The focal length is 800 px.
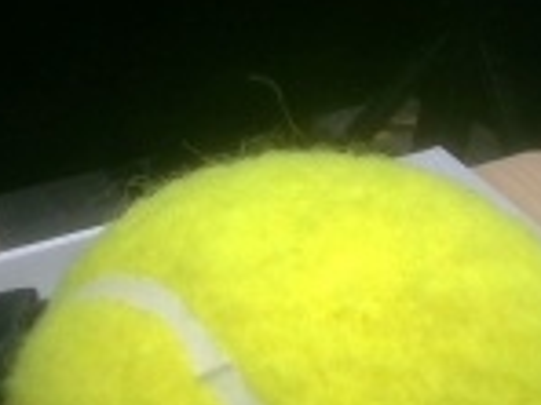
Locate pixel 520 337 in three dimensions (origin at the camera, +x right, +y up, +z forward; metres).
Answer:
(0.022, -0.012, 0.071)

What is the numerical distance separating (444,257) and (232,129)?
4.680ft

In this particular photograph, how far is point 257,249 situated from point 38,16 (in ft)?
3.862

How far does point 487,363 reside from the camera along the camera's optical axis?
68mm

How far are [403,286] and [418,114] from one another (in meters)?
1.565

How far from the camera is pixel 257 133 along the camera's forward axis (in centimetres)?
152.5

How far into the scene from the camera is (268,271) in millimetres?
70

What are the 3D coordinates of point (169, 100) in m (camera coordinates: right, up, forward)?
(-0.174, 0.173, 1.380)

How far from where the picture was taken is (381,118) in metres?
1.538

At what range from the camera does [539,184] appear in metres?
0.510

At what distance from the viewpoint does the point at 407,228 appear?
0.075 metres

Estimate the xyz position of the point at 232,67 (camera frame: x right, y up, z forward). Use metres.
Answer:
(-0.068, 0.230, 1.401)

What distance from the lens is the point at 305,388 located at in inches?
2.53

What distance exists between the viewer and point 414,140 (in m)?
1.642

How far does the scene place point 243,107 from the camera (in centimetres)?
146.8

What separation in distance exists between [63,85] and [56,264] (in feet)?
3.466

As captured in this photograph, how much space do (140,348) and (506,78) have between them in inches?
60.05
